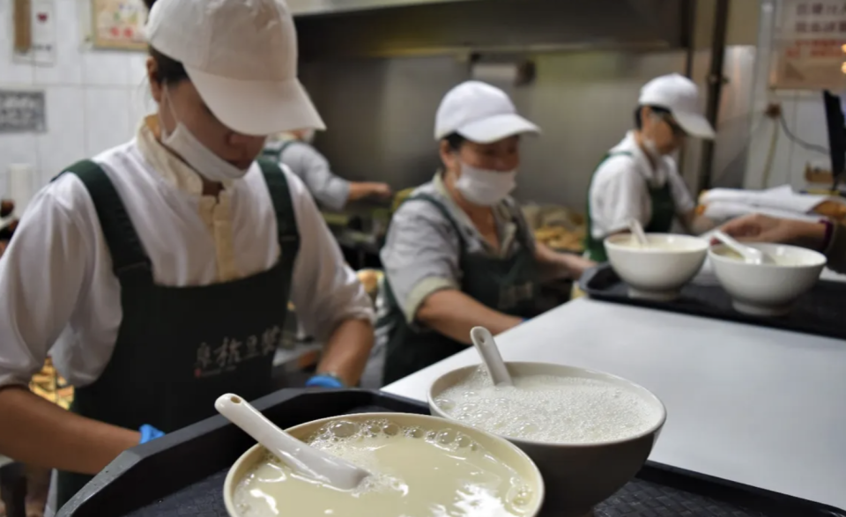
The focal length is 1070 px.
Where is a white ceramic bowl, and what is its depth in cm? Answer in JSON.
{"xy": [767, 277], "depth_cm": 156.0}
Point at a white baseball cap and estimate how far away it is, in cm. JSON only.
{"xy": [479, 114], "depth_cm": 218.3}
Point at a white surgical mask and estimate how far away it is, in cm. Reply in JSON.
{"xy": [197, 151], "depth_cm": 158.7}
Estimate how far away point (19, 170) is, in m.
2.920
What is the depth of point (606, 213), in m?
2.897
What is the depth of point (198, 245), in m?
1.607
